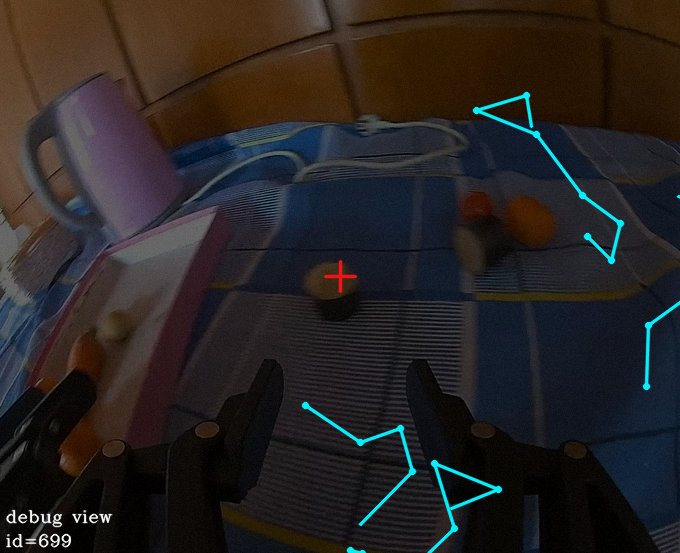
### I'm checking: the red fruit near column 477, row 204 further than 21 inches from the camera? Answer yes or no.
No.

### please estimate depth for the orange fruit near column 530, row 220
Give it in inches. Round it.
Roughly 8 inches.

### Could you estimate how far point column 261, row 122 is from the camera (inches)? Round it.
Looks like 19 inches.

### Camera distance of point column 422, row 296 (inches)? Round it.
It's 8 inches away.

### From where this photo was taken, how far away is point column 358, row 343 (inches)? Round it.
Depth: 7 inches.

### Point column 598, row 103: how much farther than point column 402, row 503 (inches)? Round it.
Looks like 8 inches.

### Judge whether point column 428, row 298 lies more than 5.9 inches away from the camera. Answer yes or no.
Yes.

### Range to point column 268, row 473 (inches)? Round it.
About 5 inches.

